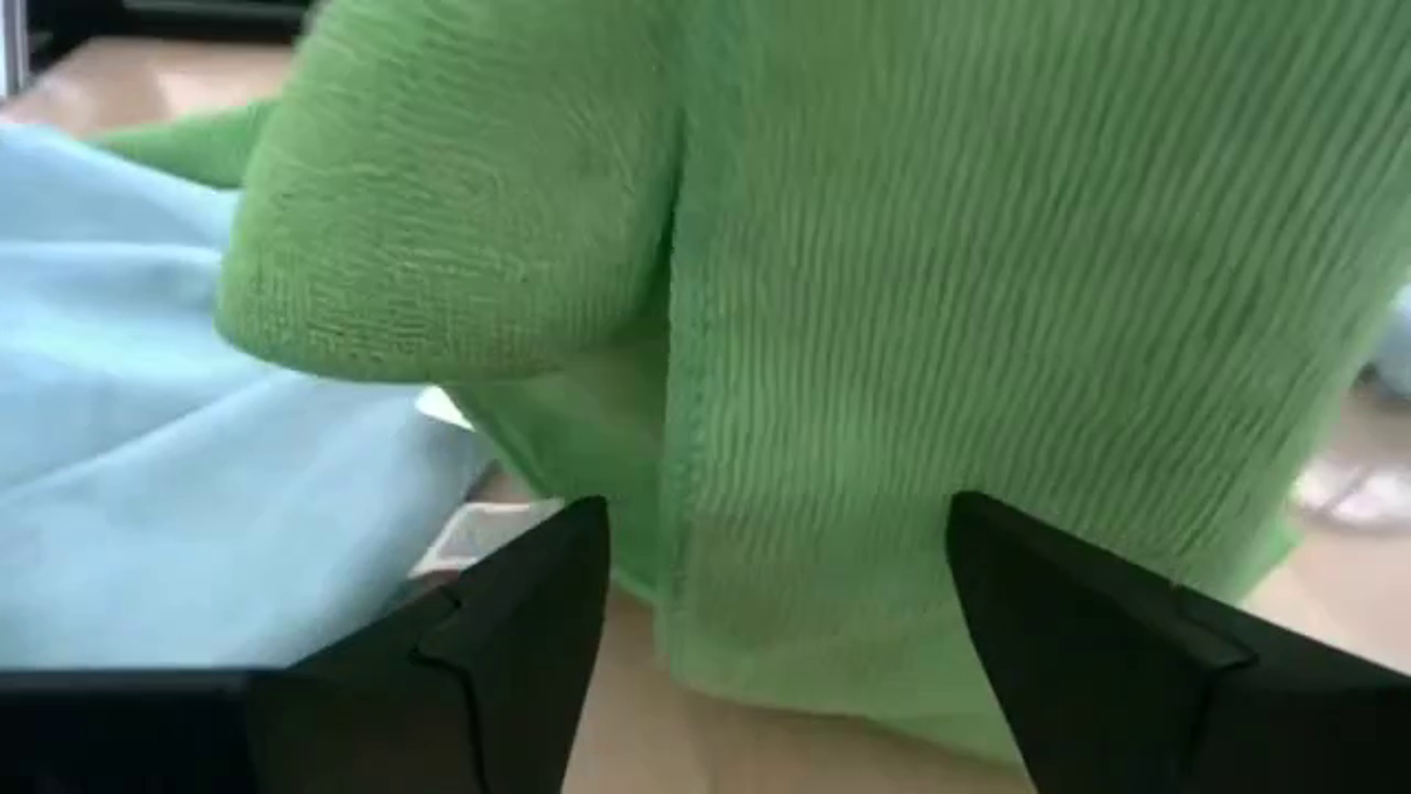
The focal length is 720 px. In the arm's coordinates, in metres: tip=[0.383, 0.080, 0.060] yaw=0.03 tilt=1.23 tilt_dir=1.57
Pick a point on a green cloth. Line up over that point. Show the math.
Green cloth: pixel (949, 309)
Going straight down, the gripper lands at: (776, 535)
Error right in the picture ≈ 0.019 m
Error up in the picture ≈ 0.011 m
Picture right, in the arm's axes = (cos(yaw), sin(yaw)) = (cos(0.03), sin(0.03)) = (1.000, 0.030)
Picture up, in the arm's axes = (-sin(yaw), cos(yaw)) = (-0.030, 1.000)
Move = error right * picture right + error up * picture up = 0.019 * (1.000, 0.030) + 0.011 * (-0.030, 1.000) = (0.019, 0.012) m
New position = tip + move = (0.383, 0.080) + (0.019, 0.012) = (0.402, 0.092) m
Length of the move = sqrt(0.019^2 + 0.012^2) = 0.022 m
Lined up to begin with (within 0.02 m)? 0.022 >= 0.02, so no
